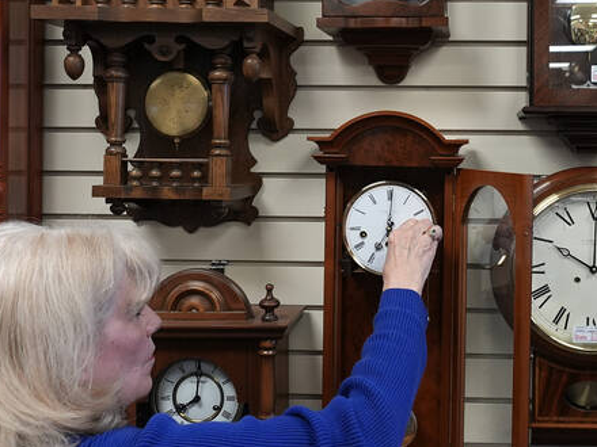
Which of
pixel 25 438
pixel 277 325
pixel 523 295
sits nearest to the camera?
pixel 25 438

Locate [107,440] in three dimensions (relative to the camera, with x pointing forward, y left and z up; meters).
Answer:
(1.22, 0.25, -0.29)

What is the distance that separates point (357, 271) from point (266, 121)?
468 mm

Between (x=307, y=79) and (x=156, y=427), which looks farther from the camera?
(x=307, y=79)

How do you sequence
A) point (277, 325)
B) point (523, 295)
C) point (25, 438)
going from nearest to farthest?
point (25, 438) → point (523, 295) → point (277, 325)

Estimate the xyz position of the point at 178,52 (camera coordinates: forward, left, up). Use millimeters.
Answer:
(2090, 282, 415)

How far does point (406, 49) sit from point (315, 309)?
73 centimetres

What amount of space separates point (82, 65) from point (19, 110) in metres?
0.32

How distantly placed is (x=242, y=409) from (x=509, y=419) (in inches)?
24.8

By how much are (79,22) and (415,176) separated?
33.4 inches

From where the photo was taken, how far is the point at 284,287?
2308mm

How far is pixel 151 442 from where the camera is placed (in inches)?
47.2

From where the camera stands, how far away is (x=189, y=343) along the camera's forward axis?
2.03 meters

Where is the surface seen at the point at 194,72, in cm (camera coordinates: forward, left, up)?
(217, 25, 38)

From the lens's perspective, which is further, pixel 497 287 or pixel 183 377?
pixel 183 377

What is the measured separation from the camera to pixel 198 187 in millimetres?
2061

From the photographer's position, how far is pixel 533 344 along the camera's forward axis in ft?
6.62

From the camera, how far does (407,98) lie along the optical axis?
7.26 feet

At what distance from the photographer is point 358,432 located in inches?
49.9

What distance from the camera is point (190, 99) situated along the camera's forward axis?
7.05ft

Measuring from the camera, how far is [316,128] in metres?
2.26

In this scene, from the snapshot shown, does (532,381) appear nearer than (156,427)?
No

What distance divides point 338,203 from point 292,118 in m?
0.36
